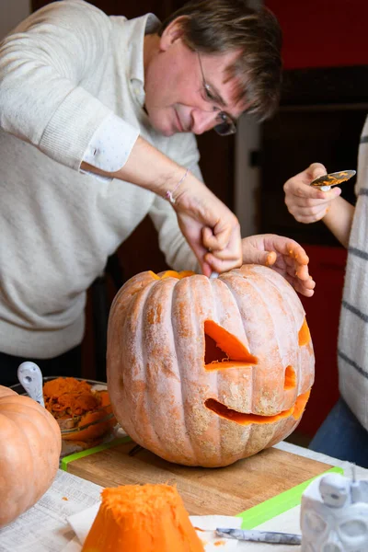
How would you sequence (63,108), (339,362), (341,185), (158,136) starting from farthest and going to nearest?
(341,185)
(158,136)
(339,362)
(63,108)

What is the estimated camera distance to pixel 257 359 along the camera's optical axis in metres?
0.99

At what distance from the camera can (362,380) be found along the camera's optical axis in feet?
3.95

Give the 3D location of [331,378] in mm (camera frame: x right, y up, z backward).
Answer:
(594, -413, -2666)

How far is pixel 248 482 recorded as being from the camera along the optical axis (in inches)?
39.6

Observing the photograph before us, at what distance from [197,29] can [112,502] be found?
96 centimetres

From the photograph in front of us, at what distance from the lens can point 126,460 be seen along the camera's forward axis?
109 centimetres

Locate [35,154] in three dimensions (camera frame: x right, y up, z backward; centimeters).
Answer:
(-32, 27, -144)

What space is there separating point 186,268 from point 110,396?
22.1 inches

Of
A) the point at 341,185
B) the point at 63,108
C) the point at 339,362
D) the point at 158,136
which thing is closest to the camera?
the point at 63,108

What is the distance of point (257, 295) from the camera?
1.02 m

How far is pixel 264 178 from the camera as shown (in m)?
2.92

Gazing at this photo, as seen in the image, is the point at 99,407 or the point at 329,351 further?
the point at 329,351

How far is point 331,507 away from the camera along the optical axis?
63 centimetres

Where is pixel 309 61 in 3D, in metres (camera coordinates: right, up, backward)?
(0.50, 0.86, -2.64)

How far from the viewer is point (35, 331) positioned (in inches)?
64.7

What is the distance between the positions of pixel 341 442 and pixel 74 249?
2.40ft

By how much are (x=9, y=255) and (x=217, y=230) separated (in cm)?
57

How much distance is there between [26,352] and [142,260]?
5.52 feet

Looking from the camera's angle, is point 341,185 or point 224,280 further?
point 341,185

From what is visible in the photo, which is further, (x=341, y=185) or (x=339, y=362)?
(x=341, y=185)

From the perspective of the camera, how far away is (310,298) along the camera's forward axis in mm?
2719

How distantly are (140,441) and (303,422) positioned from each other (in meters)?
1.90
